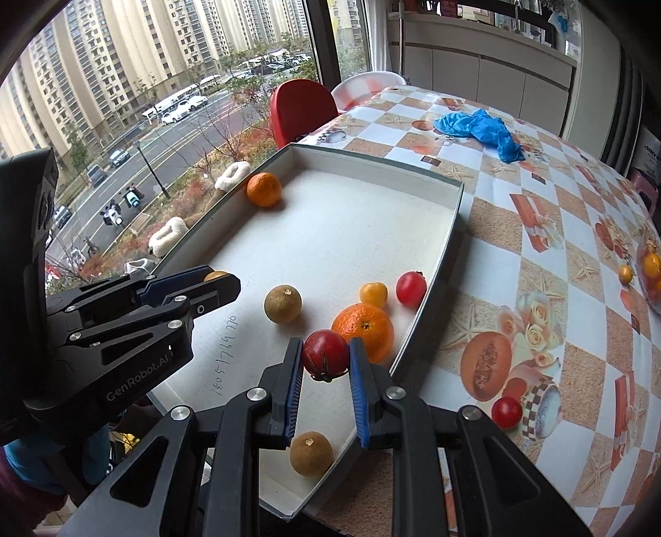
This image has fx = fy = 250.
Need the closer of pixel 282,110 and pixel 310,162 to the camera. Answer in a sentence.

It's pixel 310,162.

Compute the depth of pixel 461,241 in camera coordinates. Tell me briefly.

20.9 centimeters or so.

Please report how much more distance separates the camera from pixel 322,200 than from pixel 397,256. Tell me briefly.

5.1 centimeters farther.

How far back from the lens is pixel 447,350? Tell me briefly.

Estimated at 15.9 centimeters.

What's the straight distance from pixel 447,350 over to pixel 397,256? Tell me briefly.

Roughly 8.7 centimeters in a straight line.

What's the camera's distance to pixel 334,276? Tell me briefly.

20.2 centimeters.

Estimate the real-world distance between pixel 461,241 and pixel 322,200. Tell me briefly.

roughly 14.4 centimeters

